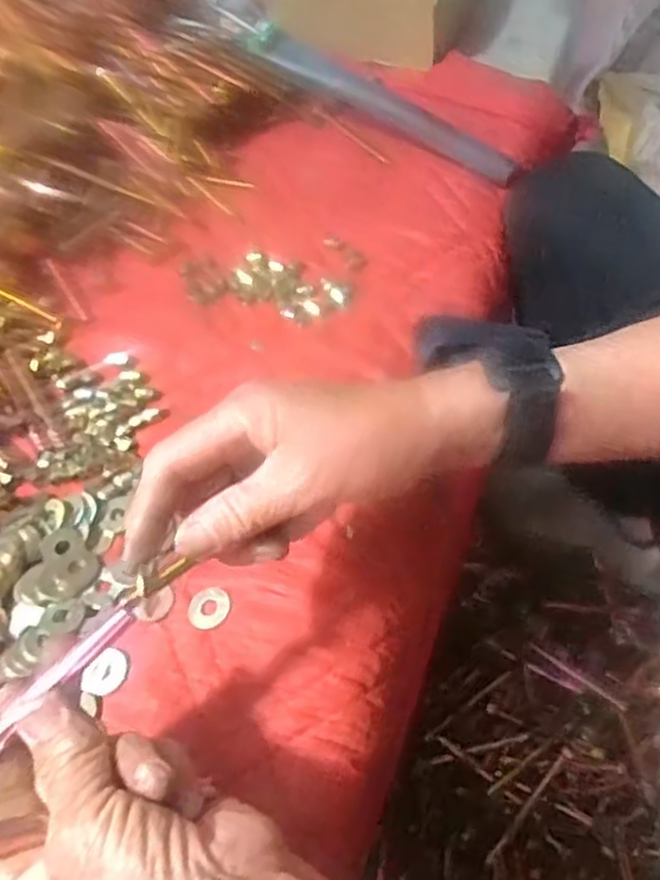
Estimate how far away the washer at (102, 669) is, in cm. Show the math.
Edges: (84, 692), (124, 652)
True span ≈ 2.9 cm
Span in the image = √((124 - 84)² + (692 - 652)²) = 57 px
Focal length ≈ 710 px
Distance = focal length · true span / span in the image = 710 · 2.9 / 57 = 36.1 cm
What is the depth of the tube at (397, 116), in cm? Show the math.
Edges: (244, 35), (515, 178)
True span ≈ 24.9 cm
Span in the image = √((515 - 244)² + (178 - 35)²) = 306 px
Distance = focal length · true span / span in the image = 710 · 24.9 / 306 = 57.8 cm
